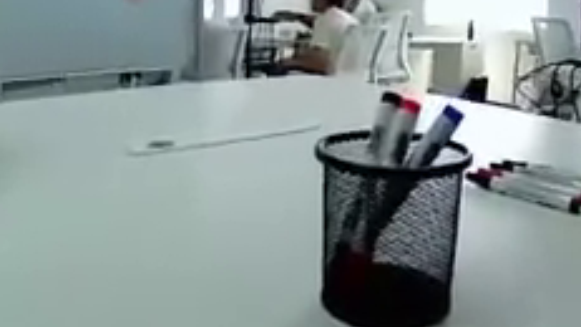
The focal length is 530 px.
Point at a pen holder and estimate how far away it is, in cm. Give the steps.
Pixel: (391, 220)
Edge pixels: (322, 224), (456, 243)
Apparent size = √((456 - 322)² + (243 - 224)²) = 135 px
True size ≈ 7.7 cm
Depth = focal length × true size / apparent size = 530 × 7.7 / 135 = 30.2 cm
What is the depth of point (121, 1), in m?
1.37
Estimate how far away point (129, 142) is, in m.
0.69
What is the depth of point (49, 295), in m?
0.30
